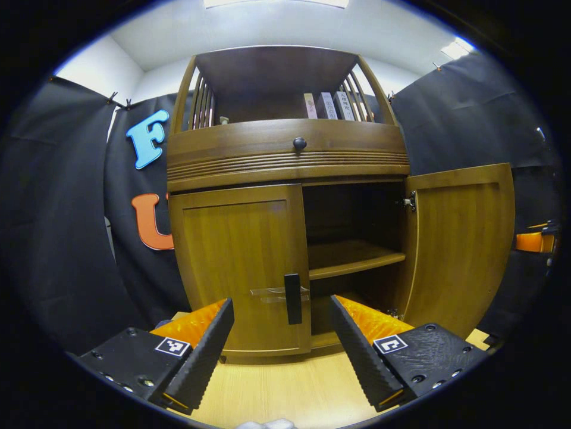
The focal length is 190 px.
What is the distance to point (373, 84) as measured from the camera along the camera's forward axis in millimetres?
391

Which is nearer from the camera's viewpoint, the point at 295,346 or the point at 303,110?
the point at 295,346

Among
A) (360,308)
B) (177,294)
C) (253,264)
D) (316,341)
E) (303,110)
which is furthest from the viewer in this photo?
(177,294)

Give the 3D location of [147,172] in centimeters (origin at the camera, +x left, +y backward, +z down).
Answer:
(64.0, -69.3, -22.4)

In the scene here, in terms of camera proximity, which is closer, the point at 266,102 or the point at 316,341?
the point at 316,341

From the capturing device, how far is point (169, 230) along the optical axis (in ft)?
2.363

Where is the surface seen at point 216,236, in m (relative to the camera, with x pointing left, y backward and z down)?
(0.128, -0.335, 0.046)

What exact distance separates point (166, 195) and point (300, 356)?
2.847ft

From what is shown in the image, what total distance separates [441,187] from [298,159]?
11.41 inches

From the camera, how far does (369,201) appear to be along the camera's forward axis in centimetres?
56.9

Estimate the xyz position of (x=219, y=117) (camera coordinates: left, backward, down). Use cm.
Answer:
(26.5, -64.0, -44.5)

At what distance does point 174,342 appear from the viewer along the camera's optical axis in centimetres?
6.2

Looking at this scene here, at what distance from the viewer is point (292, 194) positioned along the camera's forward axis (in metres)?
0.349

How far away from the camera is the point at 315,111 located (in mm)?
558

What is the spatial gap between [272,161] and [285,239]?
166mm

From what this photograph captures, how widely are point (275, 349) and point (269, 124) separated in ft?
1.948

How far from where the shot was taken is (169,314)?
2.401 feet

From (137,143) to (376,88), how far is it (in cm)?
103.8

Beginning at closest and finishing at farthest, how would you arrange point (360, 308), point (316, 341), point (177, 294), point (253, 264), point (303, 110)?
point (360, 308), point (253, 264), point (316, 341), point (303, 110), point (177, 294)

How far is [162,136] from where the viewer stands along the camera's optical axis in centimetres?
70.1

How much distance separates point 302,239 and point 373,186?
0.332m

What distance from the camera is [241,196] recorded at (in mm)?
336
